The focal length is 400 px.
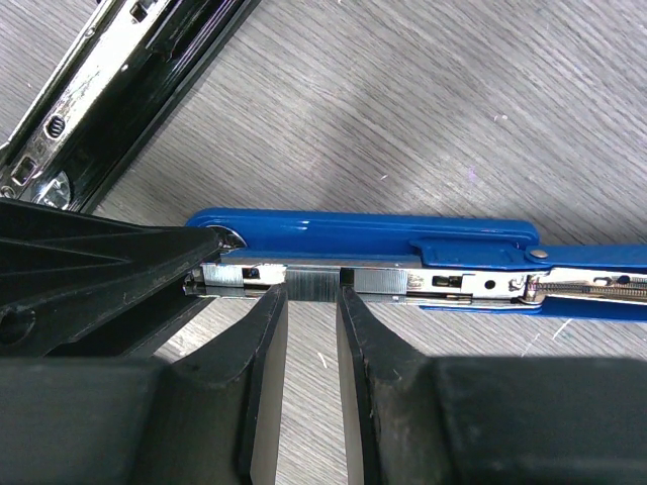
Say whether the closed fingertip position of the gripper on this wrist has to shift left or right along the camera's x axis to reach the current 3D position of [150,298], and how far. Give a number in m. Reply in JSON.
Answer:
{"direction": "left", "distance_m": 0.062}

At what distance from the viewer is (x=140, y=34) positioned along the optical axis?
0.126 m

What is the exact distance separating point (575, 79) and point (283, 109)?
0.106 m

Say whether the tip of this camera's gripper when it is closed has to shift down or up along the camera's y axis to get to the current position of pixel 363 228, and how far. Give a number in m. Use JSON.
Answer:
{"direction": "up", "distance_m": 0.025}

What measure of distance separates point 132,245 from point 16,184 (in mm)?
60

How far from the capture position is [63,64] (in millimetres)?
132

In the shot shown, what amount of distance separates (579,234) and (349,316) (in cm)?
11.3

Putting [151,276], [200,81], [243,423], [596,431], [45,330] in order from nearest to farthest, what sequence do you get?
[596,431] < [243,423] < [45,330] < [151,276] < [200,81]

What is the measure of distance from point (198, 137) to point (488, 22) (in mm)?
118

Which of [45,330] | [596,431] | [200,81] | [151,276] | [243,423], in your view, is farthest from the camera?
[200,81]

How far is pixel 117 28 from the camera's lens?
127 millimetres

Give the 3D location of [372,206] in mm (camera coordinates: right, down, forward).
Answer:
(23, -17, 168)

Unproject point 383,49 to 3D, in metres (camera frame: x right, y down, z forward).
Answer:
(0.024, -0.072, 0.144)

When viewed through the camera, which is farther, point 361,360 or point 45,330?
point 45,330

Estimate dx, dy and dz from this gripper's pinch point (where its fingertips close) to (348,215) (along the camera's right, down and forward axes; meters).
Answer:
(0.015, -0.031, 0.016)

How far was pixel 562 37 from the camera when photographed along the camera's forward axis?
0.134 m

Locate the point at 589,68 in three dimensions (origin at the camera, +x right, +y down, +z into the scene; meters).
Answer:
(0.095, -0.062, 0.137)

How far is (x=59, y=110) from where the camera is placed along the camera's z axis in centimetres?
14.0

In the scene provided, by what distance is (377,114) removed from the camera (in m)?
0.153

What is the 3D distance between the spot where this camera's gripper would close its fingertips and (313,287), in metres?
0.003

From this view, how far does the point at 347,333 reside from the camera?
3.81 inches

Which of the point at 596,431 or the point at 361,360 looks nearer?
the point at 596,431

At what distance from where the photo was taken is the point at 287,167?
6.54 inches

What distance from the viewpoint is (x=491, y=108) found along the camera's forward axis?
5.76 inches

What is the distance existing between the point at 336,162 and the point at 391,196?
2.7cm

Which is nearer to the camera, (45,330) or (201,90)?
(45,330)

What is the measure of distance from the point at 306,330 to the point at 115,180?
0.114 m
